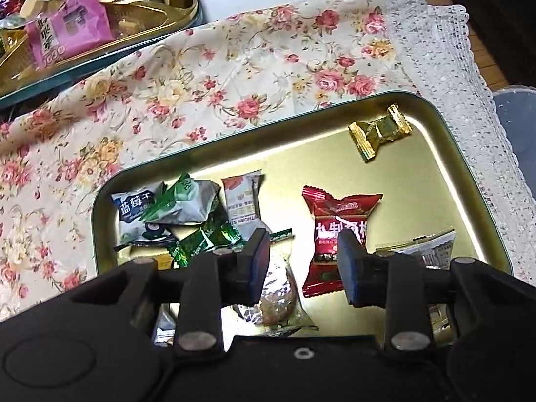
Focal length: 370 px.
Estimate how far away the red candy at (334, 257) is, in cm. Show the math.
Real span ≈ 7.4 cm
Edges: (331, 291), (342, 198)
Span in pixels = √((342 - 331)² + (291 - 198)²) = 94 px
Depth = focal length · real span / span in pixels = 370 · 7.4 / 94 = 29.1 cm
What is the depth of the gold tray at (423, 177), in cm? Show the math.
Real span ≈ 13.6 cm
Edges: (294, 117), (303, 280)
Span in pixels = √((303 - 294)² + (280 - 117)²) = 163 px
Depth = focal length · real span / span in pixels = 370 · 13.6 / 163 = 30.9 cm
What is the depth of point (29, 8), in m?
0.320
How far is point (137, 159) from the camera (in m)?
0.323
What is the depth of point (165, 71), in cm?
35.4
